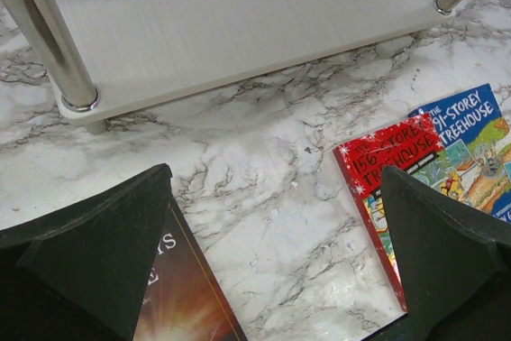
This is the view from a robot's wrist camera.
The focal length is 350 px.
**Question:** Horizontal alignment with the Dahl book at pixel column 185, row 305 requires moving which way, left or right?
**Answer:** left

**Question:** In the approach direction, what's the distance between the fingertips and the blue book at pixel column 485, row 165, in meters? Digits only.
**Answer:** 0.180

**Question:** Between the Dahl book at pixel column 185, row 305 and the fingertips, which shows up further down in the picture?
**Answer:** the Dahl book at pixel column 185, row 305

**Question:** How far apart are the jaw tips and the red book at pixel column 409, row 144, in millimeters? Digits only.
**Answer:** 326

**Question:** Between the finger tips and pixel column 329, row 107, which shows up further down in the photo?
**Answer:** the finger tips

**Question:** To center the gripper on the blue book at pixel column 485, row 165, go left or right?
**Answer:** right

